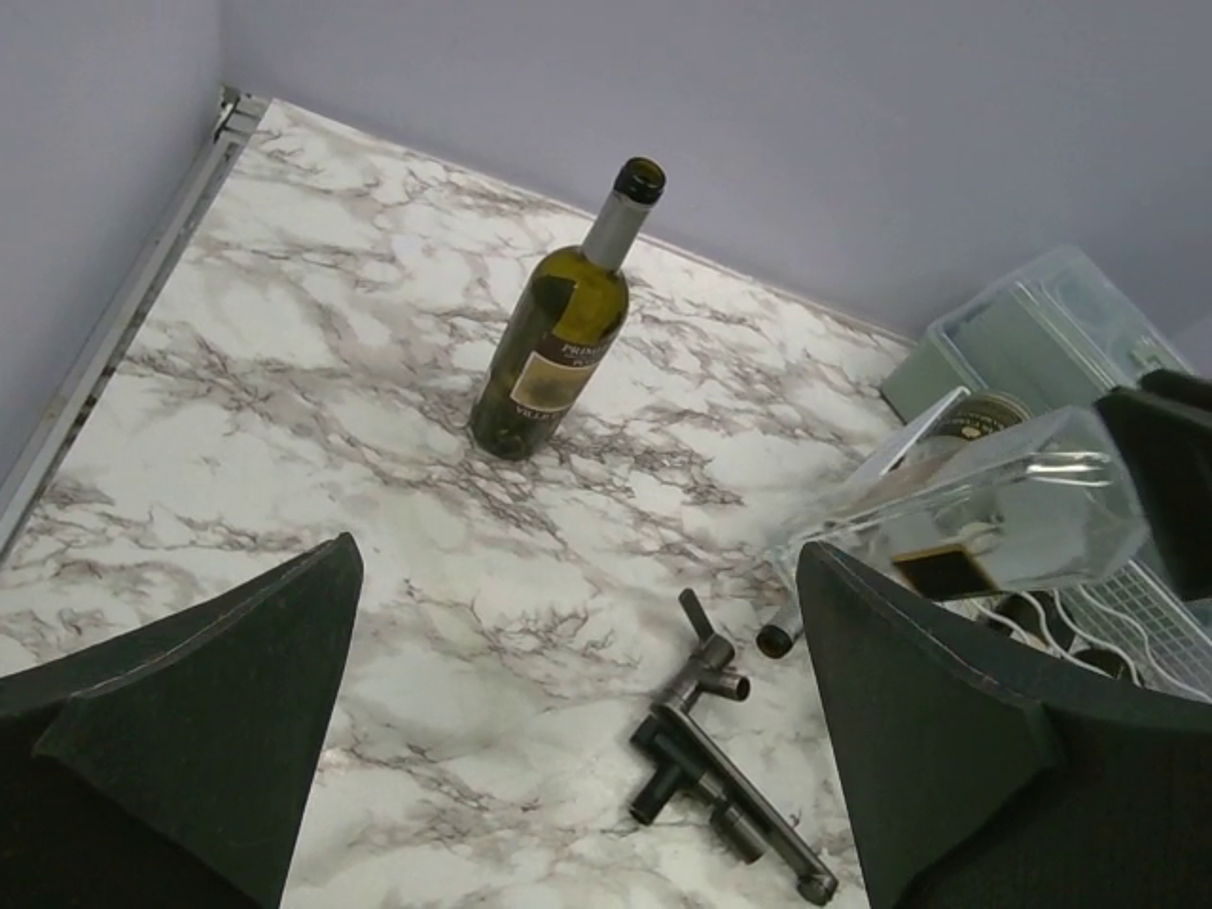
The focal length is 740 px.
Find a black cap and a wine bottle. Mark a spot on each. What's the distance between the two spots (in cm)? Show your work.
Black cap: at (641, 178), depth ≈ 43.7 cm
Wine bottle: at (570, 313), depth ≈ 51.0 cm
Offset in the image plane ≈ 7.9 cm
Depth offset = 51.0 - 43.7 = 7.3 cm
Distance = √(offset in the image plane² + depth offset²) = √(7.9² + 7.3²) = 10.8 cm
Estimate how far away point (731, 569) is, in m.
0.692
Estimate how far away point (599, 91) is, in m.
0.754
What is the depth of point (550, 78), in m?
0.745
